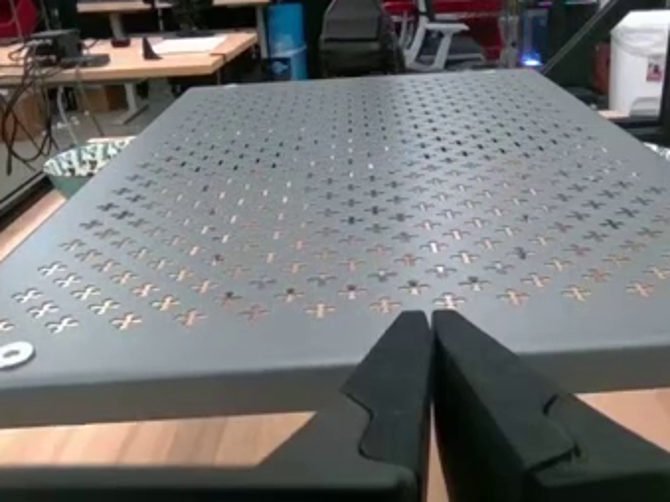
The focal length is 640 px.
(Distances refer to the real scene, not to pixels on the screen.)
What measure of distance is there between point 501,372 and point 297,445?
28mm

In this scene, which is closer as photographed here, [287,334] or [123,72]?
[287,334]

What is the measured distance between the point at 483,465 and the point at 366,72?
2.204ft

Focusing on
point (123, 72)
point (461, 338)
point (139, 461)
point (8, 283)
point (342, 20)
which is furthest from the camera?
point (123, 72)

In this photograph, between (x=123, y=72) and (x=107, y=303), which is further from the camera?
(x=123, y=72)

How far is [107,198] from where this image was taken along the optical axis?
243 mm

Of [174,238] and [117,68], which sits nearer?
[174,238]

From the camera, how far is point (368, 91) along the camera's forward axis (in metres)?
0.372

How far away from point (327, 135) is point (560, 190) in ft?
0.398

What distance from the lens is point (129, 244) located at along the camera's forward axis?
0.203 meters

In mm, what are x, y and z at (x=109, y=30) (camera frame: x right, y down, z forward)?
(-1707, -1678, 4919)

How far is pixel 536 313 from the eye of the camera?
147 millimetres

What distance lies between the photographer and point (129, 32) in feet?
15.809

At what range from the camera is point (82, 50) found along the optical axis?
2215 millimetres

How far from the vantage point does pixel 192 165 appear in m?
0.274

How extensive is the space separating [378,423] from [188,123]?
0.298m

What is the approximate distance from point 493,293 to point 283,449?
0.342 feet

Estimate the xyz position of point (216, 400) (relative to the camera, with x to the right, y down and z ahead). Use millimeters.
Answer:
(-25, 32, 141)

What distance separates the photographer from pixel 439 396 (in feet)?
0.291

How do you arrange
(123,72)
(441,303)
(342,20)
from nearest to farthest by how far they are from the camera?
1. (441,303)
2. (342,20)
3. (123,72)

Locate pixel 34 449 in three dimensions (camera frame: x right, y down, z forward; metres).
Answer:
(-0.157, 0.104, 0.348)

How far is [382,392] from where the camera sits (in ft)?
0.243

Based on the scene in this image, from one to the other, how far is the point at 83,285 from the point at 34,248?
38 millimetres
